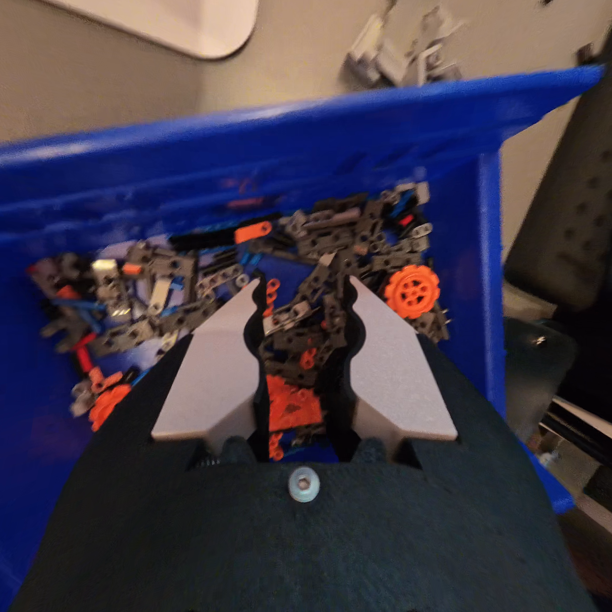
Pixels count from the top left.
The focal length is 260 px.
What's the camera's distance to the blue bin located at <298, 159>? (Unit: metres) Digits only.
Answer: 0.103
i need the depth for the surface at <495, 71>
(Unit: metres) Digits only.
Answer: 0.192
How far off is the surface at <12, 529> from whoever took this picture? (Unit: metres) Digits only.
Answer: 0.113
Does the surface at <581, 115> lie farther from the camera than the surface at <20, 422>?
Answer: Yep
Depth reading at the surface at <375, 409>? (Unit: metres) Digits only.
Answer: 0.067
Can you estimate how far the surface at <581, 115> is from the blue bin located at <298, 159>? (Unit: metres) Digits only.
Answer: 0.265
